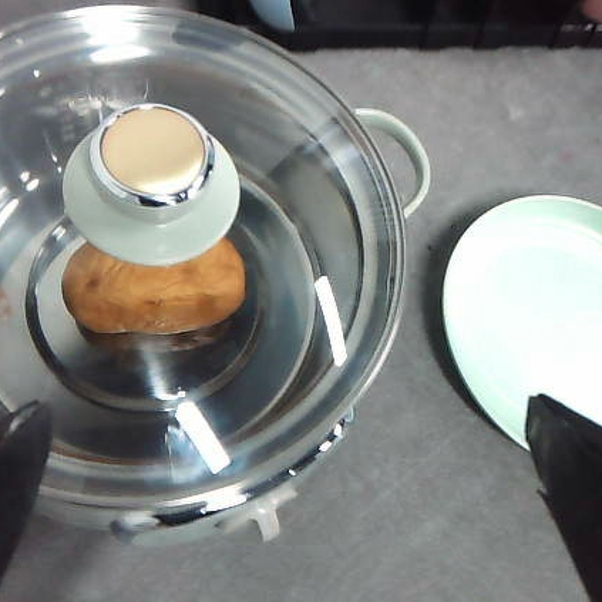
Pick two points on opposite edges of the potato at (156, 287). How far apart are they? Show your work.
Actual span ≈ 9.3 cm
Endpoints: (63, 290), (243, 285)
Span in the image = √((243 − 63)² + (290 − 285)²) = 180 px
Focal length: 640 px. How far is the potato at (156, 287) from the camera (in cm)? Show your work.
Distance from the camera = focal length × actual span / span in the image = 640 × 9.3 / 180 = 33.1 cm
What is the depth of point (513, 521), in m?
0.414
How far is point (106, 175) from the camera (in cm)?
24.0
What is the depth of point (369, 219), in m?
0.332
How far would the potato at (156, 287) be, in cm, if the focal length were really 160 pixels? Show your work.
Distance from the camera = focal length × actual span / span in the image = 160 × 9.3 / 180 = 8.3 cm
